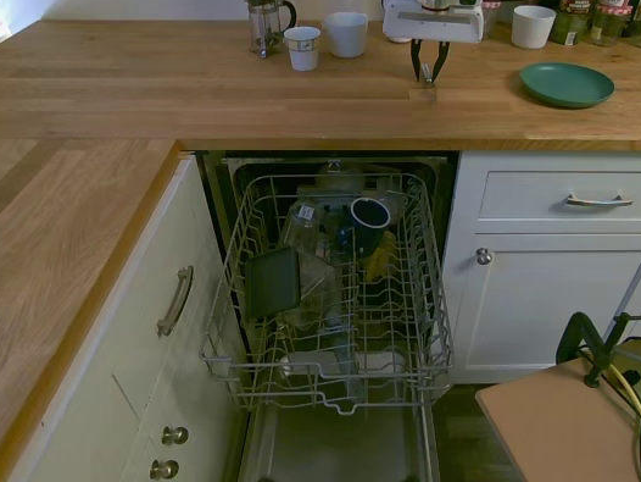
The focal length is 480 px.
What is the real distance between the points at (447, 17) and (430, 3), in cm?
5.7
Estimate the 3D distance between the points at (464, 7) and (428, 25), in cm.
7.8
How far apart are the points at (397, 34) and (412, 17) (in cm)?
4.5
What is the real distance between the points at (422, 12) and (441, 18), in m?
0.040
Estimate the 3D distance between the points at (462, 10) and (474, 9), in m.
0.023
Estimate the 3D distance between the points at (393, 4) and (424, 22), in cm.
7.2
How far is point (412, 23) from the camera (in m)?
0.959
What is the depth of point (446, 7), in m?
0.924
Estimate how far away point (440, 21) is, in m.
0.947
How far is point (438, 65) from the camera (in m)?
1.013
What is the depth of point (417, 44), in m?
0.992
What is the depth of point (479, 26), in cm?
93.5
